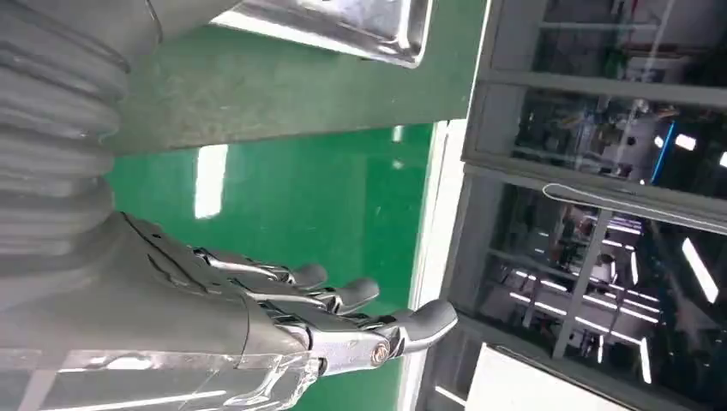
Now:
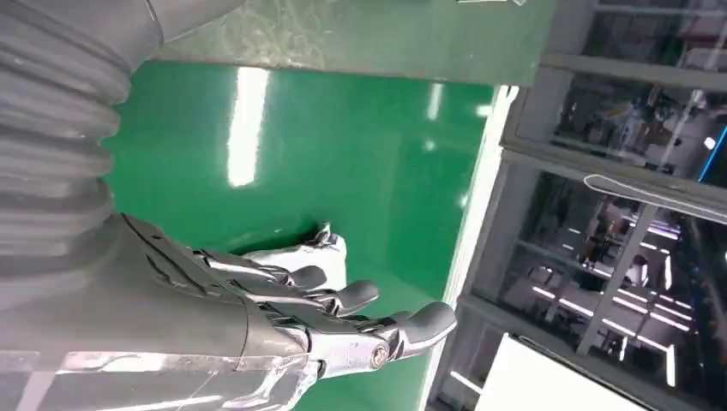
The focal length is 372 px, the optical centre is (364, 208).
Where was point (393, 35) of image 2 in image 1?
[305, 99]
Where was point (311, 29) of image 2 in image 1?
[212, 110]
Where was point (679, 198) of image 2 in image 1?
[632, 201]
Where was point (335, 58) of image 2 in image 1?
[243, 131]
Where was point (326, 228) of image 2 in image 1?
hidden
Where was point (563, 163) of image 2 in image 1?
[524, 173]
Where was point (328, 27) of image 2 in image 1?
[231, 105]
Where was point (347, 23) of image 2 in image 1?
[252, 97]
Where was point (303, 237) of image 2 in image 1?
hidden
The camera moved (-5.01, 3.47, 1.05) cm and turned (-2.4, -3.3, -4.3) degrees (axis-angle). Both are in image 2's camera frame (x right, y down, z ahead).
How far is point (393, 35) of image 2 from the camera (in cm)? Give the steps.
Match in image 1: (305, 99)
Lens distortion: small
Without the rotation = (305, 99) rotated by (2.4, 3.3, 4.3) degrees = (335, 79)
Shift in x = 335 - 393 = -58 px
Pixels from centre = 335 - 364 = -29 px
Depth = (focal length · move right - pixels from centre · move ahead) / shift = (372 · (-5.01) - (-29) · 1.05) / (-58) = (-1863.72 - (-30.45)) / (-58) = -1833.27 / (-58) = 31.6 cm
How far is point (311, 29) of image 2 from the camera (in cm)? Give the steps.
Match in image 1: (212, 110)
Lens distortion: small
Without the rotation = (212, 110) rotated by (2.4, 3.3, 4.3) degrees = (243, 85)
Shift in x = 243 - 311 = -68 px
Pixels from centre = 243 - 364 = -121 px
Depth = (focal length · move right - pixels from centre · move ahead) / shift = (372 · (-5.01) - (-121) · 1.05) / (-68) = (-1863.72 - (-127.05)) / (-68) = -1736.67 / (-68) = 25.5 cm
